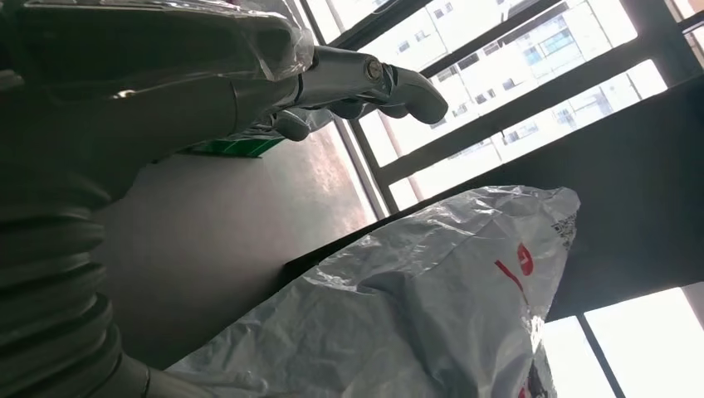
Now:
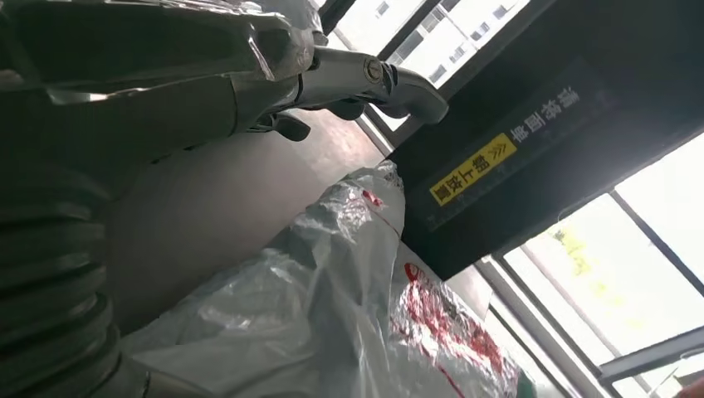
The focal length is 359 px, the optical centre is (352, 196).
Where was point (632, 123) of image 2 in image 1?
[597, 276]
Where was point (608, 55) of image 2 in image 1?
[591, 207]
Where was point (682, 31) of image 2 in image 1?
[660, 208]
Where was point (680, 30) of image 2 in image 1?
[658, 206]
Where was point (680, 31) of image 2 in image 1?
[658, 207]
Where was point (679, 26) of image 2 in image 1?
[658, 203]
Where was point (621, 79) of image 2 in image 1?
[598, 232]
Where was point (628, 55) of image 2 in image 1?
[608, 213]
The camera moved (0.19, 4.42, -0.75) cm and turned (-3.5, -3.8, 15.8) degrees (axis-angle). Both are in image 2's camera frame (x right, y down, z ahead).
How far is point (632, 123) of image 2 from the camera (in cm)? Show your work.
Same point in image 1: (597, 276)
Lens distortion: small
With the camera's turn undone = (597, 276) rotated by (3.5, 3.8, -15.8) degrees = (642, 181)
Disparity in y = 181 - 123 = 58 px
Pixels from centre = 181 - 196 = -15 px
Depth = (focal length * move down - pixels from centre * move ahead) / disparity = (359 * 4.42 - (-15) * (-0.75)) / 58 = (1586.78 - 11.25) / 58 = 1575.53 / 58 = 27.2 cm
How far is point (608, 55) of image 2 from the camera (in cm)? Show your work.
Same point in image 1: (591, 207)
Lens distortion: small
With the camera's turn undone = (591, 207) rotated by (3.5, 3.8, -15.8) degrees = (619, 113)
Disparity in y = 113 - 55 = 58 px
Pixels from centre = 113 - 196 = -83 px
Depth = (focal length * move down - pixels from centre * move ahead) / disparity = (359 * 4.42 - (-83) * (-0.75)) / 58 = (1586.78 - 62.25) / 58 = 1524.53 / 58 = 26.3 cm
